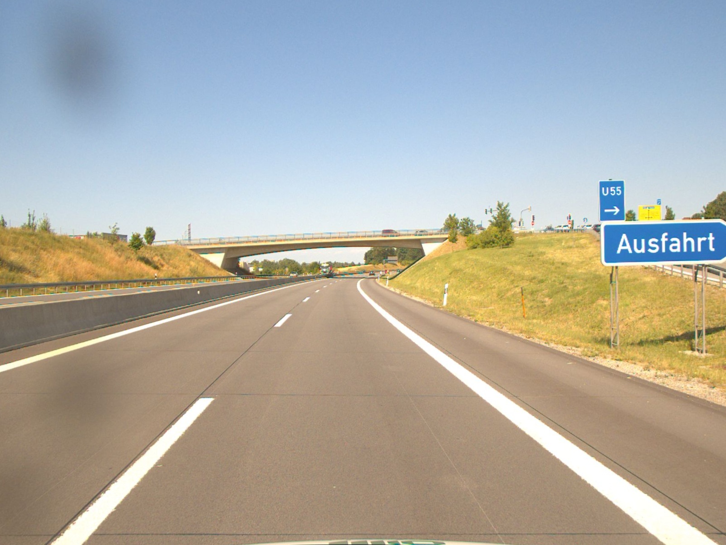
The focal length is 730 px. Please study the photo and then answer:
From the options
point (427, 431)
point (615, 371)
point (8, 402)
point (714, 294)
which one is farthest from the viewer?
point (714, 294)

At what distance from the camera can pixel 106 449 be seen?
623 cm

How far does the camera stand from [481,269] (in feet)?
200

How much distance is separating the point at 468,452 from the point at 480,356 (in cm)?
737

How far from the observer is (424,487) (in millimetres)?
5257

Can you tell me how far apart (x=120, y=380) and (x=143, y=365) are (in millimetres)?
1689

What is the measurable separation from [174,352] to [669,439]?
930cm

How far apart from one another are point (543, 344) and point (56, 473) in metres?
11.9

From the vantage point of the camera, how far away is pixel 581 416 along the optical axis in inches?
311

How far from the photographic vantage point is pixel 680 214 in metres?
14.9

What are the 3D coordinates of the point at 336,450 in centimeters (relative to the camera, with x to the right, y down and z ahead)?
(-23, 146, 633)

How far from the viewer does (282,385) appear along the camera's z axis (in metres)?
9.77

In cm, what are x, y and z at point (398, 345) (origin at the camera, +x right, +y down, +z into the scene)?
(73, 146, 1532)

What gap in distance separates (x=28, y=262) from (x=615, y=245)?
187 ft

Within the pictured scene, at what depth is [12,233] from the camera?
6989cm

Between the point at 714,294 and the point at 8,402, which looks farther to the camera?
the point at 714,294

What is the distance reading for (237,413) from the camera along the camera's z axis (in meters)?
7.88

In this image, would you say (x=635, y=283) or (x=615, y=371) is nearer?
(x=615, y=371)

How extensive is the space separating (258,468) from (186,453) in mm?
824

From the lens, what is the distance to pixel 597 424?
7.61 metres

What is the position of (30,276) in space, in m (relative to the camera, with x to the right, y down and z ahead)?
(-26.54, 0.29, 57.91)

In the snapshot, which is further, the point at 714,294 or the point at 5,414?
the point at 714,294

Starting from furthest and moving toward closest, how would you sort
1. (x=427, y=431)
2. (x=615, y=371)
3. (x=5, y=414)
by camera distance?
(x=615, y=371), (x=5, y=414), (x=427, y=431)
